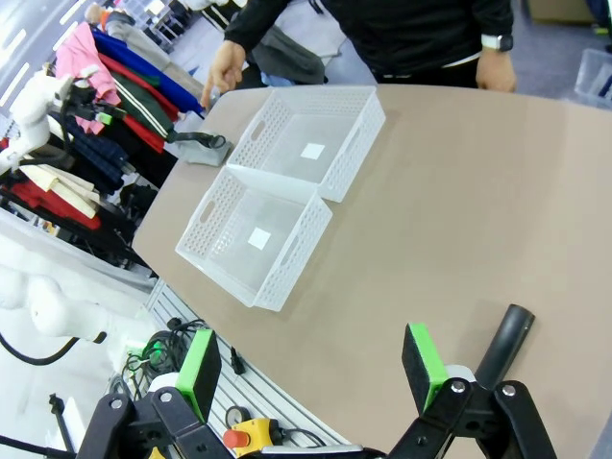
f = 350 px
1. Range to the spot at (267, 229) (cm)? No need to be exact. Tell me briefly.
The spot at (267, 229) has a depth from the camera of 67 centimeters.
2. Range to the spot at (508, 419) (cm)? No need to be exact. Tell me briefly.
The spot at (508, 419) has a depth from the camera of 8 centimeters.
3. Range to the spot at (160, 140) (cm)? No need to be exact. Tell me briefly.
The spot at (160, 140) has a depth from the camera of 188 centimeters.
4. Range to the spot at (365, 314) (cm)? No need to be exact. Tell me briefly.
The spot at (365, 314) has a depth from the camera of 48 centimeters.
